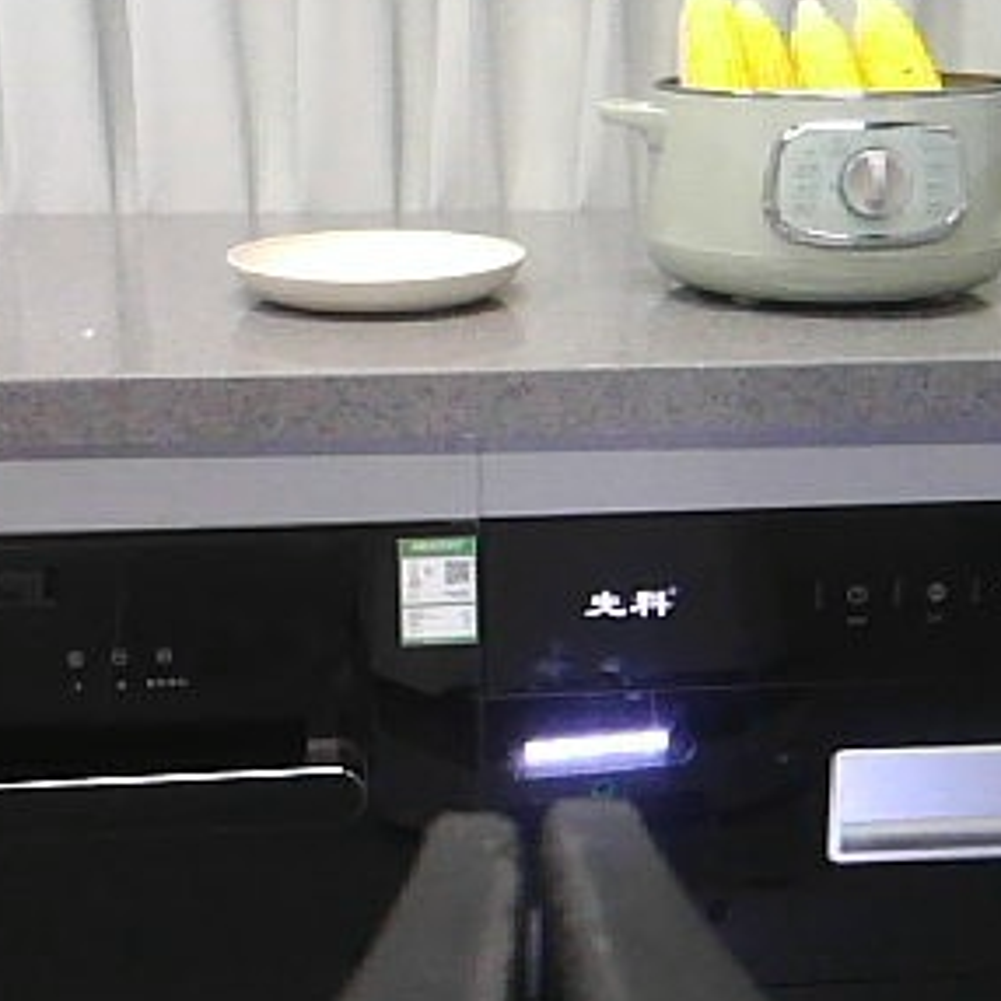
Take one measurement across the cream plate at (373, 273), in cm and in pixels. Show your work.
True size ~ 16.8 cm
Opposite edges: (239, 273), (512, 273)
Apparent size = 512 - 239 = 273 px
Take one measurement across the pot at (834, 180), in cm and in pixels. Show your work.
True size ~ 12.3 cm
Opposite edges: (832, 92), (837, 302)
Apparent size = sqrt((837 - 832)**2 + (302 - 92)**2) = 210 px
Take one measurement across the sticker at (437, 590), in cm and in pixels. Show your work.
True size ~ 6.3 cm
Opposite edges: (435, 536), (440, 644)
Apparent size = sqrt((440 - 435)**2 + (644 - 536)**2) = 108 px
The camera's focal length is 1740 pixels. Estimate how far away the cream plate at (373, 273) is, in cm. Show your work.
Depth = focal length * true size / apparent size = 1740 * 16.8 / 273 = 107.1 cm
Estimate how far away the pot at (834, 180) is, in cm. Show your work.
Depth = focal length * true size / apparent size = 1740 * 12.3 / 210 = 101.9 cm
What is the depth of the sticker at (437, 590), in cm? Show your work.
Depth = focal length * true size / apparent size = 1740 * 6.3 / 108 = 101.5 cm
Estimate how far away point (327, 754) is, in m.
1.00
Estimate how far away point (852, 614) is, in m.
1.01
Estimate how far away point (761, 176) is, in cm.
104.0
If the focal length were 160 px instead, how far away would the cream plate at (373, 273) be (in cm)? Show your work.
Depth = focal length * true size / apparent size = 160 * 16.8 / 273 = 9.8 cm
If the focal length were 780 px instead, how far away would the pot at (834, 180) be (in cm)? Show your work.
Depth = focal length * true size / apparent size = 780 * 12.3 / 210 = 45.7 cm
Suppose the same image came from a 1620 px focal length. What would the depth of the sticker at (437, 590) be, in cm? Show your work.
Depth = focal length * true size / apparent size = 1620 * 6.3 / 108 = 94.5 cm
